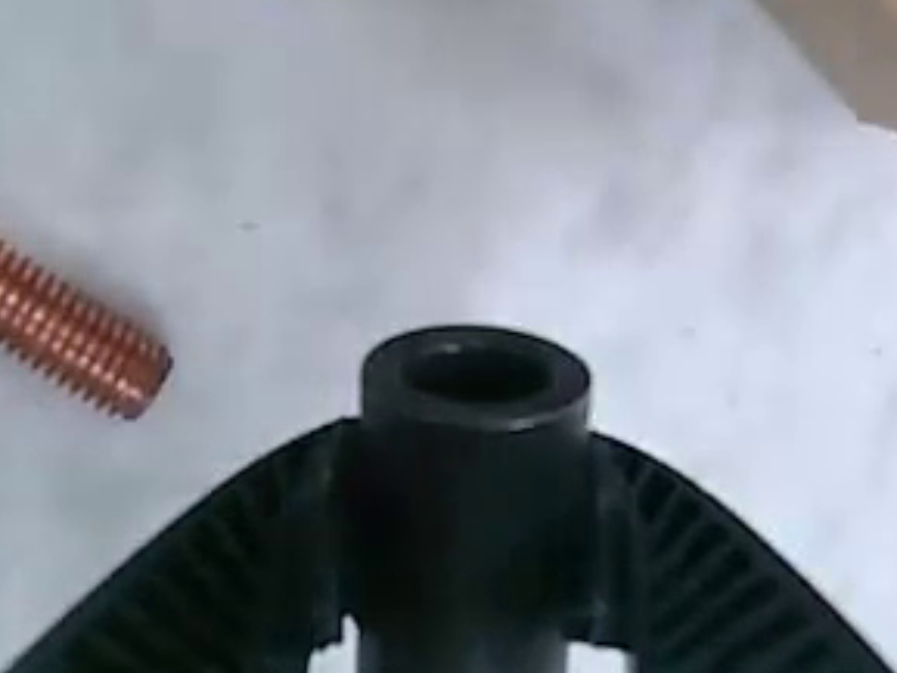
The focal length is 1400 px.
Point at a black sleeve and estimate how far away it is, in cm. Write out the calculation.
Pixel: (476, 646)
Endpoints: (342, 558), (594, 558)
Apparent size = 594 - 342 = 252 px
Actual size ~ 2.1 cm
Distance = focal length * actual size / apparent size = 1400 * 2.1 / 252 = 11.7 cm
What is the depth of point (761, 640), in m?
0.101
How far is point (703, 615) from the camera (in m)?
0.103
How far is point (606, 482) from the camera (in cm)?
11.7
